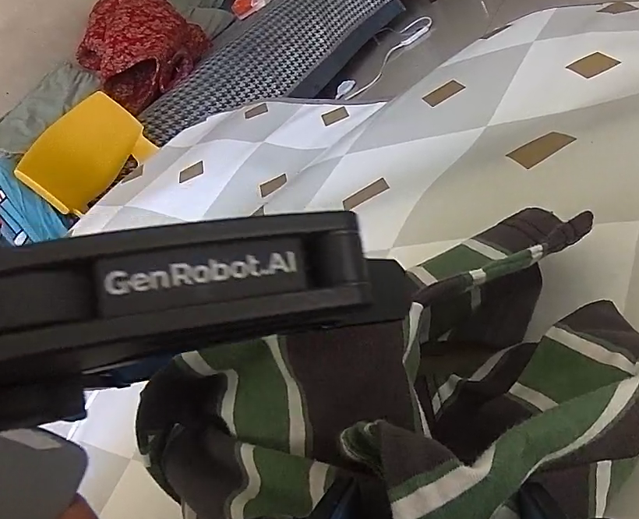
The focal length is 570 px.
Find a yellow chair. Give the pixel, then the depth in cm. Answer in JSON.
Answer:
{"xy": [75, 149], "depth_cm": 110.9}

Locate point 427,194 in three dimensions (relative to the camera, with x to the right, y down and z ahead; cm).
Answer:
(7.9, -5.0, 43.0)

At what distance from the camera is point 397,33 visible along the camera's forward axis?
2.064m

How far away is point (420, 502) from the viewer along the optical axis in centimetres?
11.3

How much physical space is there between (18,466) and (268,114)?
976 mm

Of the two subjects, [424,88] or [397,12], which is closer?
[424,88]

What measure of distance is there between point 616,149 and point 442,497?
11.87 inches

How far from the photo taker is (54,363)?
9.7cm

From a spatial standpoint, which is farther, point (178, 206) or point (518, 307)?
point (178, 206)

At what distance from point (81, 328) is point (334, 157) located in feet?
1.881

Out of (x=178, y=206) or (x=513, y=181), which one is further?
(x=178, y=206)

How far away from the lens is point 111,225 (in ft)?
3.037

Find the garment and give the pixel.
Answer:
(508, 393)

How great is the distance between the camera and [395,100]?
686 mm

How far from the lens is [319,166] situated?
0.652 metres

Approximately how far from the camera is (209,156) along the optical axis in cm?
98.8

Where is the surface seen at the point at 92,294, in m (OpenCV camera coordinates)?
(-0.040, 0.005, 0.096)

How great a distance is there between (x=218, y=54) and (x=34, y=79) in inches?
28.53

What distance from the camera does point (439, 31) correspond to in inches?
73.61
